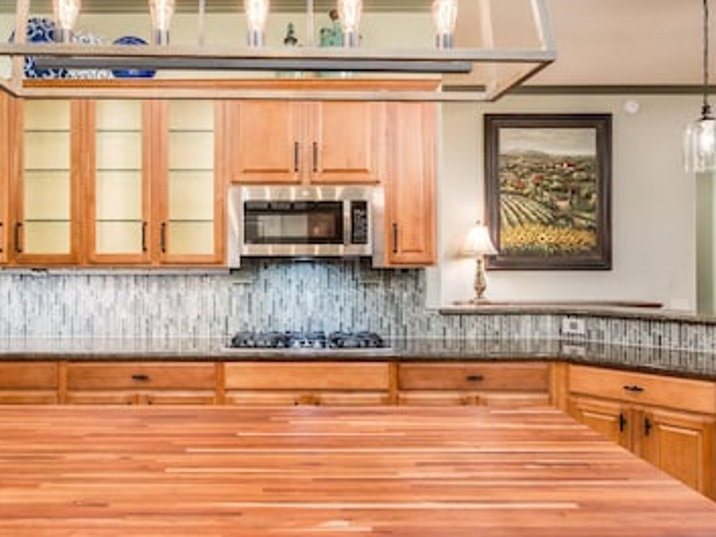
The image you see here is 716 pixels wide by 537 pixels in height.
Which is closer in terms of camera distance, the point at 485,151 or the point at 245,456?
the point at 245,456

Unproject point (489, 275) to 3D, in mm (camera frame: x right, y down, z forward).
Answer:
(1143, 70, 6692)

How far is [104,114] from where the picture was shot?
3.82 meters

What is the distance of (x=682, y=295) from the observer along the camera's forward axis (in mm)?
6690

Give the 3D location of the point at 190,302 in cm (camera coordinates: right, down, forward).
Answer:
(-95, 19, 413)

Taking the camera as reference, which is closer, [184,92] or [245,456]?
[245,456]

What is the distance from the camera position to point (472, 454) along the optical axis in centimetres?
156

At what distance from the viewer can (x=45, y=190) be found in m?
3.79

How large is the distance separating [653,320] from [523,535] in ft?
9.92

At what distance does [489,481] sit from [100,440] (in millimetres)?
874

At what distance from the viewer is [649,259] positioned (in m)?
6.67

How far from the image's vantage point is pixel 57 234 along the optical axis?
3.77 meters

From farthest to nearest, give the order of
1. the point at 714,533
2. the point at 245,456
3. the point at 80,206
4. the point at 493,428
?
1. the point at 80,206
2. the point at 493,428
3. the point at 245,456
4. the point at 714,533

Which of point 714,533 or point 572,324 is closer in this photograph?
point 714,533

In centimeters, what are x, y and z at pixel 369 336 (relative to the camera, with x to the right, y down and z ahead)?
(5, 36, 395)

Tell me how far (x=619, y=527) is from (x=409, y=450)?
56 cm

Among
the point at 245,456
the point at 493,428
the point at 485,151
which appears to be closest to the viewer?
the point at 245,456

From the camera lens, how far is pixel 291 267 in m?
4.20

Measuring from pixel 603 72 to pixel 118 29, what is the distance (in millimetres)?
3843

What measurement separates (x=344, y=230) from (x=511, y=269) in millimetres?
3149

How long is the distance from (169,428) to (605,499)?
1.02 m

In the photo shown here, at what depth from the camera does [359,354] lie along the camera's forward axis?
3546mm

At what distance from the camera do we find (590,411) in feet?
11.4
